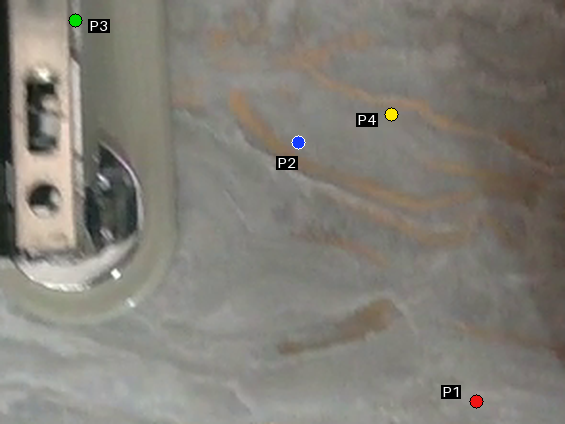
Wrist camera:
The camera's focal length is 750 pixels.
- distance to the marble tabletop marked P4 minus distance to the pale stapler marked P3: 3.3 cm.
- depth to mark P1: 14.9 cm.
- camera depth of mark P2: 14.6 cm.
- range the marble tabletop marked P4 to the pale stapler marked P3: 6.3 cm.
